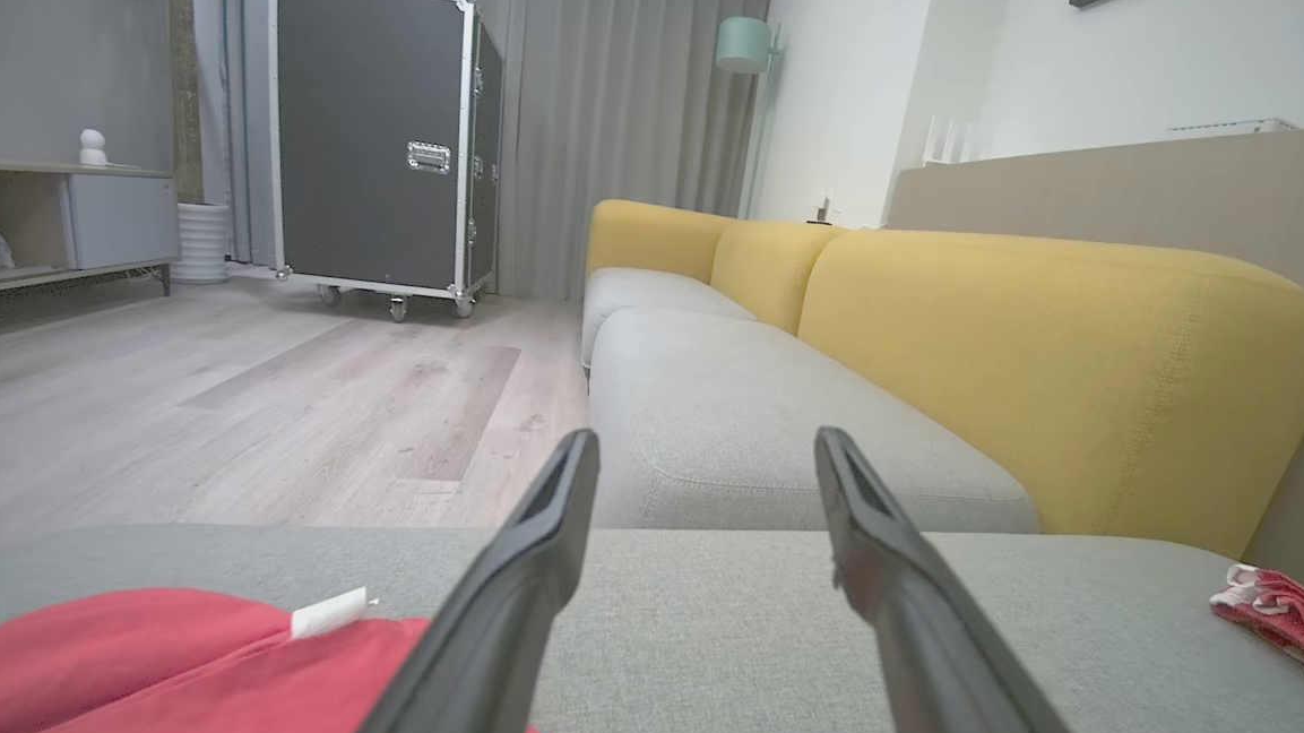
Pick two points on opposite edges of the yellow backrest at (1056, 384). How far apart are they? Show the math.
Physical size ~ 41.6 cm
Opposite edges: (1040, 511), (1076, 242)
Size in the image = sqrt((1076 - 1040)**2 + (511 - 242)**2) = 271 px
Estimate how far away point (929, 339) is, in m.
1.072
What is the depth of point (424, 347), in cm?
205.7
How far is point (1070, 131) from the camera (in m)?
1.471
